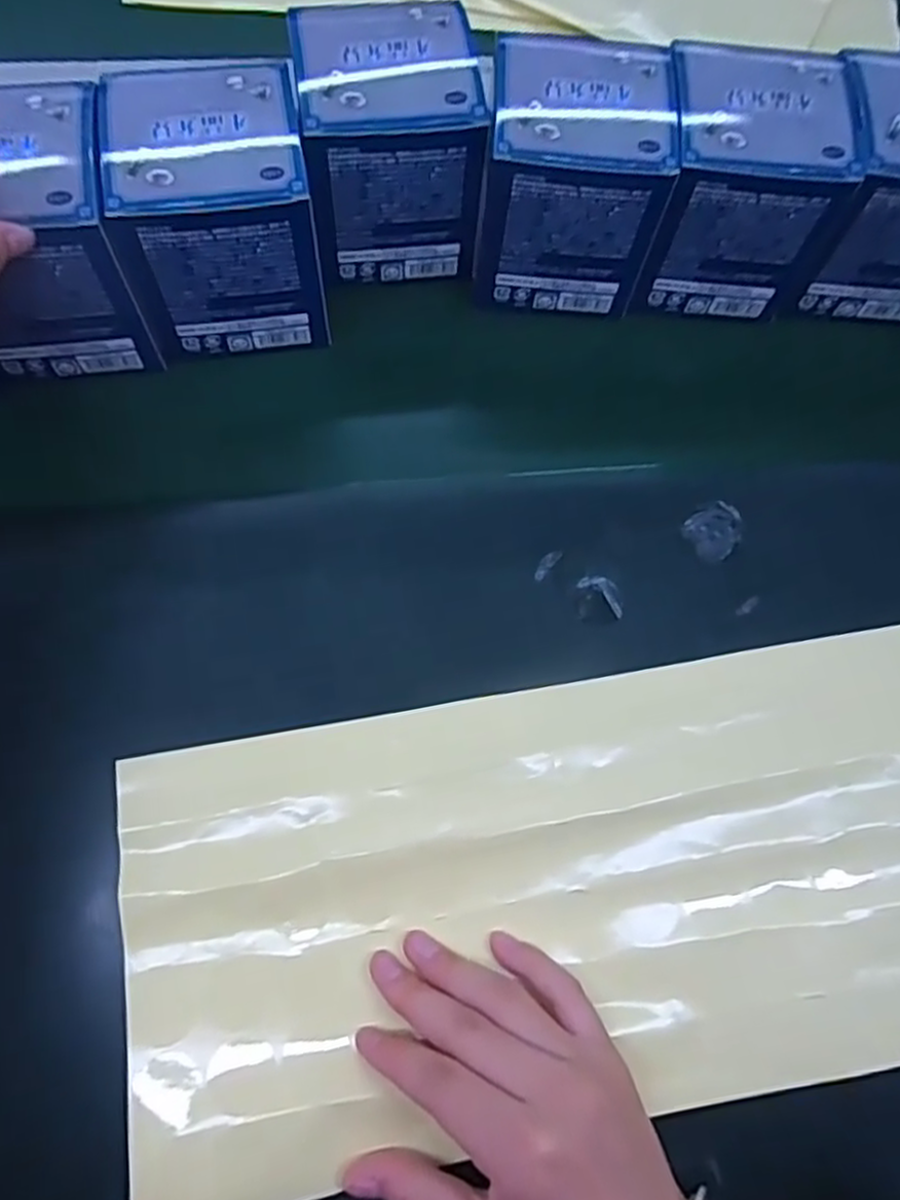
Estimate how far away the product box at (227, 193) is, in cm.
34.6
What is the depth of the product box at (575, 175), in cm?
35.9
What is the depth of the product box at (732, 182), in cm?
36.7
